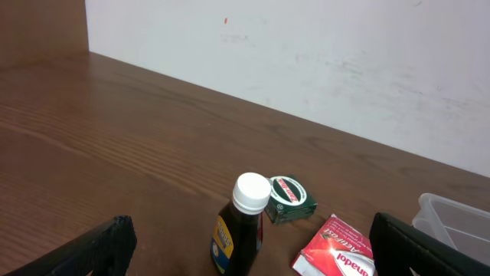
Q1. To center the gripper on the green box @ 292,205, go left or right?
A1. I'd say right.

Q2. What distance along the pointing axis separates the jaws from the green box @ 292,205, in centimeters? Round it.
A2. 17 centimeters in the pointing direction.

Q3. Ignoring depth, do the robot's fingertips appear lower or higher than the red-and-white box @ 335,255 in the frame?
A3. In the frame, the robot's fingertips appear higher than the red-and-white box @ 335,255.

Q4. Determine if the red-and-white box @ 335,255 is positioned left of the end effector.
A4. Nope

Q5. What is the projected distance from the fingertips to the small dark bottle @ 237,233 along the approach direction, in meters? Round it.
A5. Approximately 0.08 meters.

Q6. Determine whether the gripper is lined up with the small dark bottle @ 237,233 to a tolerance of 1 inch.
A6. Nope

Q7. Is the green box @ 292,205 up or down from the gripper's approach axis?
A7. Move down.

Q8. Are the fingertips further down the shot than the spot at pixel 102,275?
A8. Nope.

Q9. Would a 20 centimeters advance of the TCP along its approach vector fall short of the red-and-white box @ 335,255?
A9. Nope

